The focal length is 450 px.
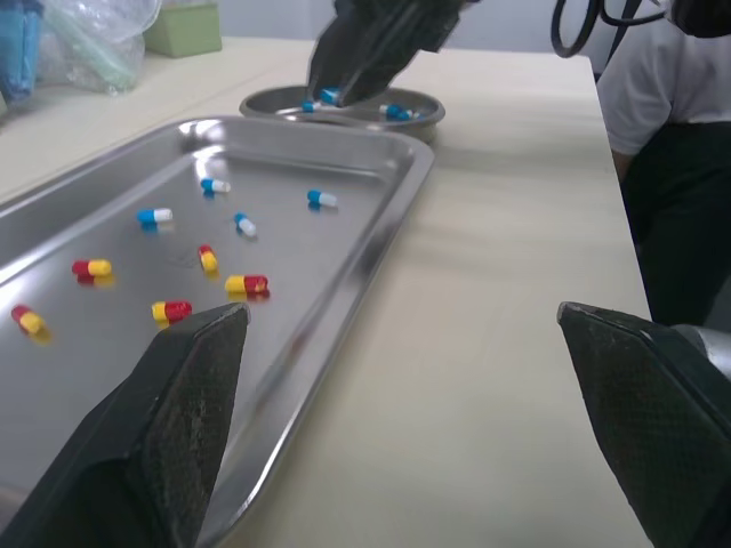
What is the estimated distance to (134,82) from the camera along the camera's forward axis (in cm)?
52.0

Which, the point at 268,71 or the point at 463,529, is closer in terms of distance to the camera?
the point at 463,529

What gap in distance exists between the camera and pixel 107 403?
62 millimetres

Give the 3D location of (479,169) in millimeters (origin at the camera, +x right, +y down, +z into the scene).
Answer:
(80, -75, 327)

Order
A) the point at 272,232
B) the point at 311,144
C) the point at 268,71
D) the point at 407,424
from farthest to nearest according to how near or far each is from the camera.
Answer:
the point at 268,71 > the point at 311,144 > the point at 272,232 > the point at 407,424

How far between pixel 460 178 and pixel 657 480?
26.2 centimetres

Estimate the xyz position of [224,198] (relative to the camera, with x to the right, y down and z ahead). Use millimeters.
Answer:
(-95, -50, 299)

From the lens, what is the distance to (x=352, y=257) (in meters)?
0.234

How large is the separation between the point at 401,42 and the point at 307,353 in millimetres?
158

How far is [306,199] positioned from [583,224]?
0.560ft

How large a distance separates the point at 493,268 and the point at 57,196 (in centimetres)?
25.7

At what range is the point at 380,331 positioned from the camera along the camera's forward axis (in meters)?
0.194

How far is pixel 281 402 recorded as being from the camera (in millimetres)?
142

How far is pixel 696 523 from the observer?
6.1 centimetres

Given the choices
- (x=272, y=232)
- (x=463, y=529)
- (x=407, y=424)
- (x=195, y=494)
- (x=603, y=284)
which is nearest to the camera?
(x=195, y=494)

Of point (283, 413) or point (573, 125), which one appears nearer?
point (283, 413)

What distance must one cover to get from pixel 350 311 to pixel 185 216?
0.157 m

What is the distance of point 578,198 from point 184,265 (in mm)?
244

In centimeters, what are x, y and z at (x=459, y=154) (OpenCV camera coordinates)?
(7.1, -9.1, 34.8)

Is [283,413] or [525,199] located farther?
[525,199]

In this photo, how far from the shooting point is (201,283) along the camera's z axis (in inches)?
8.78

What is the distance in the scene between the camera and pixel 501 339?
0.621 ft

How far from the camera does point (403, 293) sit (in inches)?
8.46
